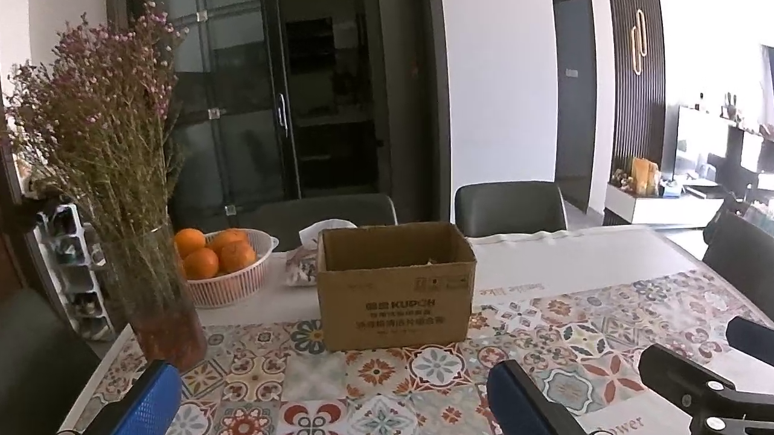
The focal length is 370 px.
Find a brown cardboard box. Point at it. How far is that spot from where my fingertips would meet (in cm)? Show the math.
Where the fingertips would meet: pixel (333, 354), depth: about 13.1 cm
Brown cardboard box: pixel (390, 284), depth: about 52.4 cm
Ahead = object depth - fingertip depth = 52.4 - 13.1 = 39.3 cm
Right of the fingertips: about 8.1 cm
Down from the fingertips: about 0.3 cm
Straight-line distance = sqrt(ahead^2 + right^2 + down^2) = sqrt(39.3^2 + 8.1^2 + 0.3^2) = 40.1 cm
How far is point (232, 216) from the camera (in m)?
1.903
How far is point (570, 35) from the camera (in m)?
2.502
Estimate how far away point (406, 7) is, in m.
1.520
